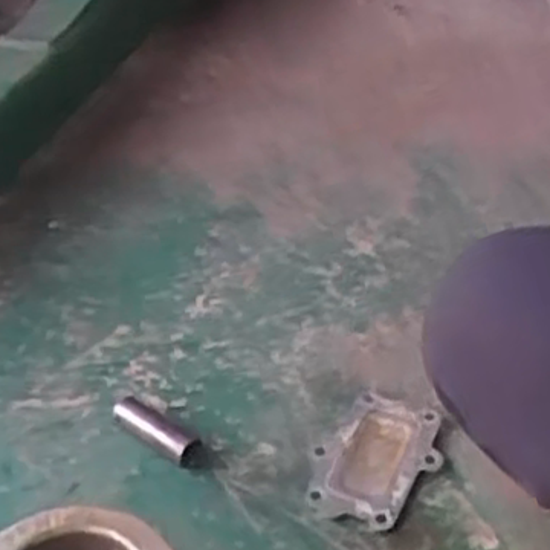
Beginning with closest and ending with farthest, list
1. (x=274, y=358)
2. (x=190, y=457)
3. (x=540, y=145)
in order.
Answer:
(x=190, y=457)
(x=274, y=358)
(x=540, y=145)

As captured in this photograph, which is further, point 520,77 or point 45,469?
point 520,77

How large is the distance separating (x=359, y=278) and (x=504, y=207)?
18.8 centimetres

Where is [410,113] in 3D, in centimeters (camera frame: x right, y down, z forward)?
(16.5, -19.7, 126.3)

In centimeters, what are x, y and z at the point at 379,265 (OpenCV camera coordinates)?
(10.1, -1.0, 101.3)

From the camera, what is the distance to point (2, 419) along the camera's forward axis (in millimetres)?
884

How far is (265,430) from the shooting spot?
86.4cm

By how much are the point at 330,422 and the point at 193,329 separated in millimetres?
168

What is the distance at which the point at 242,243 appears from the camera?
1.055 meters

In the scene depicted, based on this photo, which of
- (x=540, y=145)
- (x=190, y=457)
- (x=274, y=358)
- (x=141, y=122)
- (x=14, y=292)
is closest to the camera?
(x=190, y=457)

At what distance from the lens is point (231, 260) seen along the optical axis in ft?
3.406

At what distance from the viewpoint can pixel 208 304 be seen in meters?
0.981

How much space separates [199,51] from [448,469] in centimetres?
70.9

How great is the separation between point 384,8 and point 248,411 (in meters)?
0.718

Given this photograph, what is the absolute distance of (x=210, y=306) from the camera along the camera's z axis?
0.978 metres

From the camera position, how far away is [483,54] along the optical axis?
53.94 inches

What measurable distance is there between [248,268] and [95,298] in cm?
15.3

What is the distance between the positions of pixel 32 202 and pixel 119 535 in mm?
522

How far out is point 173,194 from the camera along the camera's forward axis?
1137mm

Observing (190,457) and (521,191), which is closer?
(190,457)

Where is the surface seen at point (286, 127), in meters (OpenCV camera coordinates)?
(0.014, -0.180, 1.256)

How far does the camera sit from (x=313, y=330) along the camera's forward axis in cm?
95.1

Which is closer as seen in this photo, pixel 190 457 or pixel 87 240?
pixel 190 457
